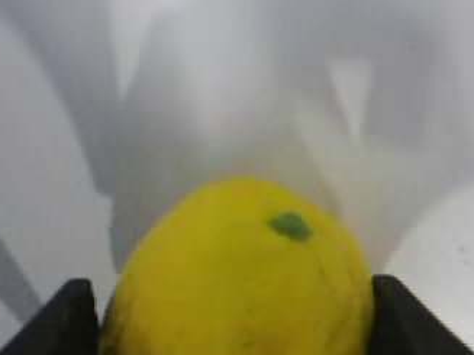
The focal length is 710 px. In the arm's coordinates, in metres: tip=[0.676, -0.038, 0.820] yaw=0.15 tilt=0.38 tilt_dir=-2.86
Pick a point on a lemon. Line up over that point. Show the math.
Lemon: pixel (232, 351)
Spot straight below the gripper: (228, 326)
Offset right in the picture ≈ 0.005 m
Offset up in the picture ≈ 0.006 m (measured in the arm's xy plane; from this camera angle, the point appears below the landing spot)
Picture right, in the arm's axes = (cos(yaw), sin(yaw)) = (cos(0.15), sin(0.15)) = (0.989, 0.149)
Picture up, in the arm's axes = (-sin(yaw), cos(yaw)) = (-0.149, 0.989)
Move = offset right * picture right + offset up * picture up = 0.005 * (0.989, 0.149) + 0.006 * (-0.149, 0.989) = (0.004, 0.007) m
Goal = tip + move = (0.676, -0.038) + (0.004, 0.007) = (0.680, -0.031) m
Distance to move = sqrt(0.004^2 + 0.007^2) = 0.008 m
Already lined up (within 0.02 m)? 0.008 < 0.02, so yes
